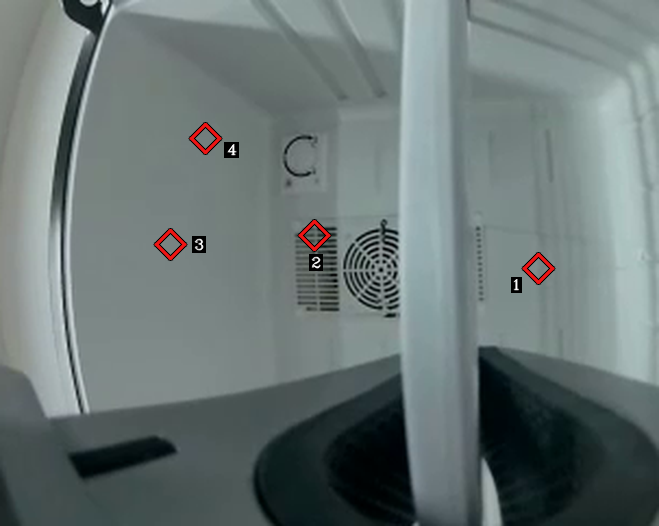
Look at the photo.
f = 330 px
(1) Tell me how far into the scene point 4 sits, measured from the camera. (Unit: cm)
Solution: The camera is 29.1 cm from point 4.
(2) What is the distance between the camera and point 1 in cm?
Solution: It's about 28.1 cm away.
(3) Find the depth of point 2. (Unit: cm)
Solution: I'd estimate 36.9 cm.
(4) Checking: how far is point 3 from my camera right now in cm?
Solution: Around 27.4 cm.
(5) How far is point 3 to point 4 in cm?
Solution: Best guess: 9.5 cm.
